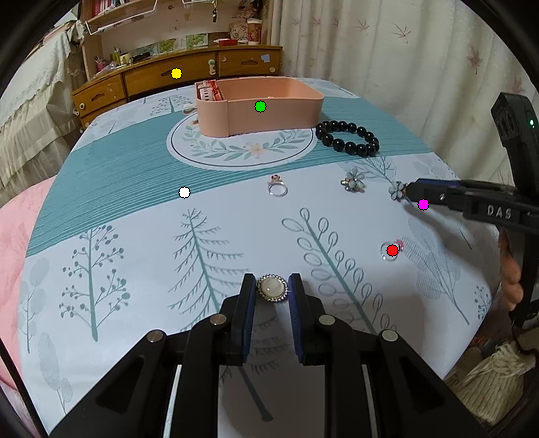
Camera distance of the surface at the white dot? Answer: Approx. 0.177 meters.
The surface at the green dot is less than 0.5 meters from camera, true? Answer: Yes.
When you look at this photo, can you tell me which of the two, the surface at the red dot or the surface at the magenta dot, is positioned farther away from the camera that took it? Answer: The surface at the magenta dot.
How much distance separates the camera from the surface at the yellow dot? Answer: Approx. 0.749 meters.
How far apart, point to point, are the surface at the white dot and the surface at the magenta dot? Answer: Approx. 0.260 meters.
